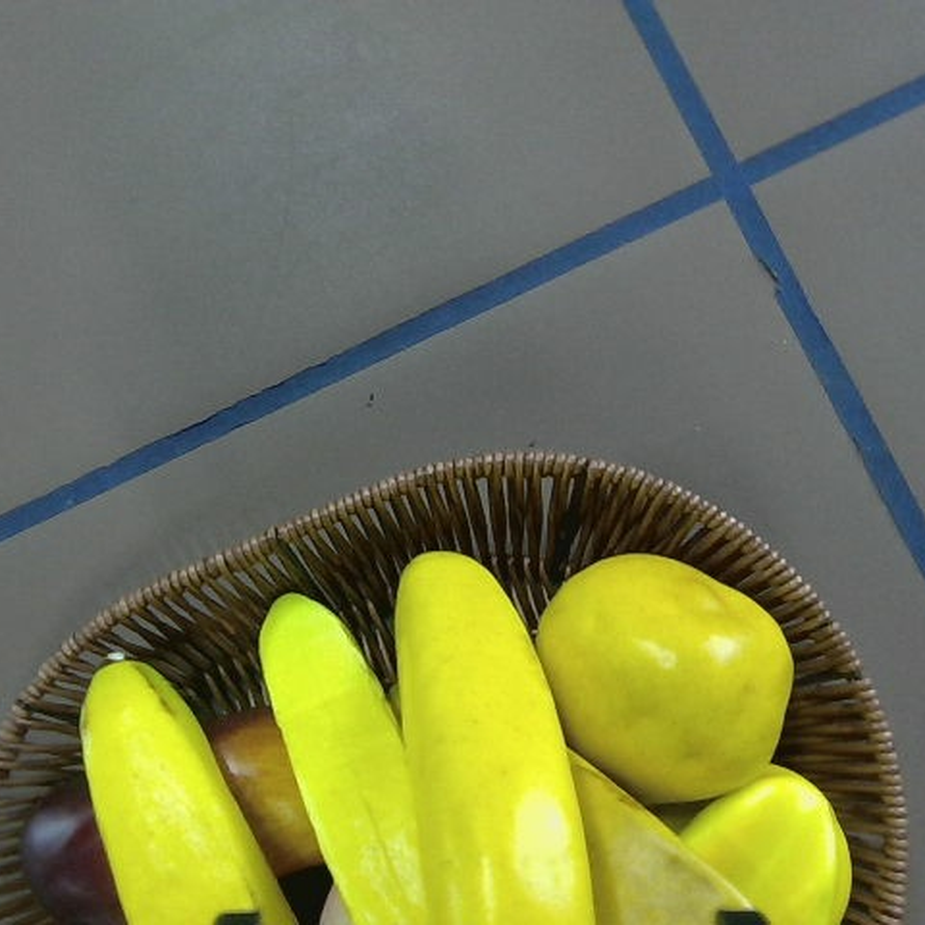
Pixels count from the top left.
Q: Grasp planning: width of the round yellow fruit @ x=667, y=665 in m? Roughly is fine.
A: 0.07 meters.
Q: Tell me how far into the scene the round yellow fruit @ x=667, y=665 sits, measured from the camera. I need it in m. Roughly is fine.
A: 0.25 meters.
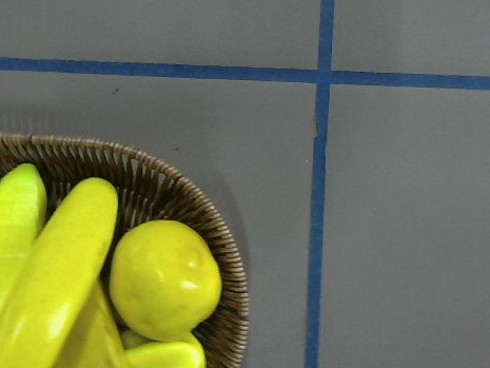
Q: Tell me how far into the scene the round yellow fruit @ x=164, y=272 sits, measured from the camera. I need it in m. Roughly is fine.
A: 0.30 meters.
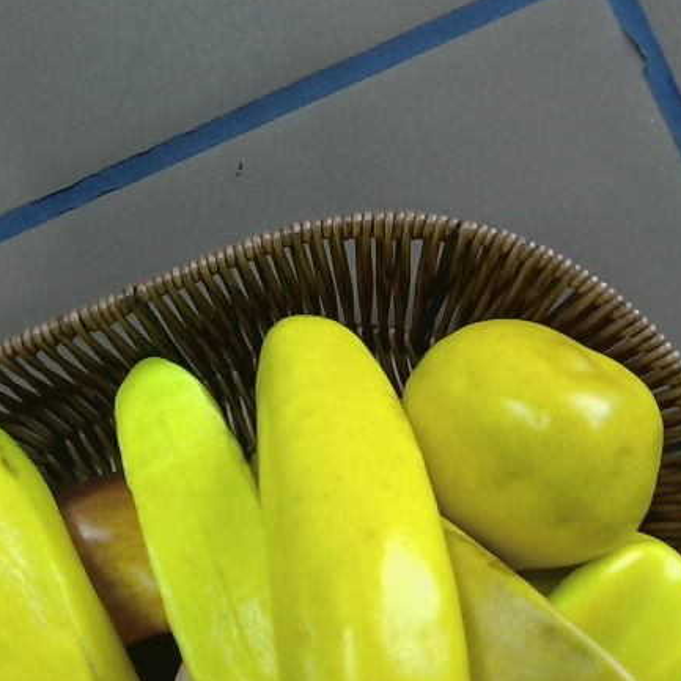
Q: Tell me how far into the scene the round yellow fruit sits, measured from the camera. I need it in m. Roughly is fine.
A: 0.19 meters.
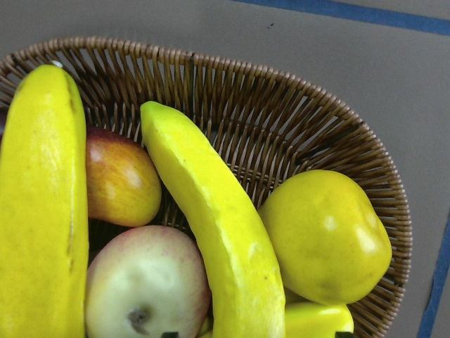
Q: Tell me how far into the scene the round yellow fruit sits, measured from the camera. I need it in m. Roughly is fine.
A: 0.16 meters.
